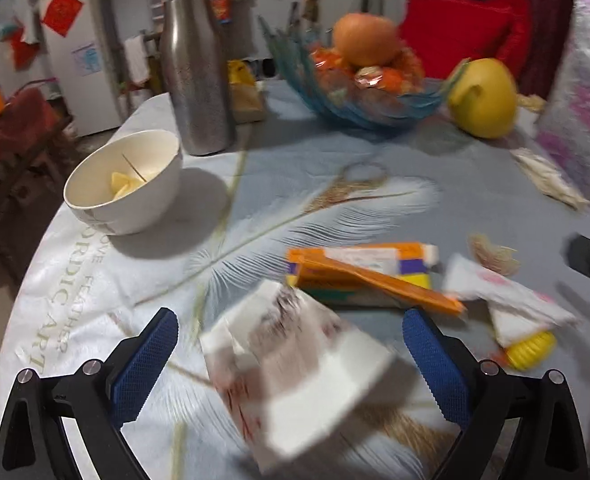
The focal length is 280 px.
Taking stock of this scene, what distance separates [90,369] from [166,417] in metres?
0.092

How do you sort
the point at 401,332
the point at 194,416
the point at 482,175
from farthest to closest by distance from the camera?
1. the point at 482,175
2. the point at 401,332
3. the point at 194,416

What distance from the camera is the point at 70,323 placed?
0.161 m

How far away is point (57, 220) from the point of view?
0.235 metres

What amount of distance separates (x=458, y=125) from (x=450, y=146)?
0.078 metres

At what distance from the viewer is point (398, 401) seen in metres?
0.138

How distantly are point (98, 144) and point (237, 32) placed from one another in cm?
145.0

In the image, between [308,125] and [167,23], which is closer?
[167,23]

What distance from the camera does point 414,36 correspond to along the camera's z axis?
0.737 metres

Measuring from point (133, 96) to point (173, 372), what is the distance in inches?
84.27

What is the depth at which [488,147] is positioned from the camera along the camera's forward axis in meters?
0.335

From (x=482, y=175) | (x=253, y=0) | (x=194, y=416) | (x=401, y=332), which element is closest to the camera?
(x=194, y=416)

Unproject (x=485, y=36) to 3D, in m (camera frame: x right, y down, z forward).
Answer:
(0.542, -0.563, 0.471)

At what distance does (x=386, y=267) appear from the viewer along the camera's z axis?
0.178 m

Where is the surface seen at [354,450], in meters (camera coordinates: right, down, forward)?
(0.034, 0.119, 0.120)

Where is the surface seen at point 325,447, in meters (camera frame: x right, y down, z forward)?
(0.018, 0.116, 0.122)

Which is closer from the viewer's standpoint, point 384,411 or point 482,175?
point 384,411

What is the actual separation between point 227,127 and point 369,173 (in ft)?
0.557

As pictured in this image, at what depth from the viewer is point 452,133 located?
0.351m

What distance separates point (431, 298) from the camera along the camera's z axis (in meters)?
0.157

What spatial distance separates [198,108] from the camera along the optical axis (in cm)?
26.6

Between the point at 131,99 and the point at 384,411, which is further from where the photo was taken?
the point at 131,99

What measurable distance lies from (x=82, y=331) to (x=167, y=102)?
43.2cm
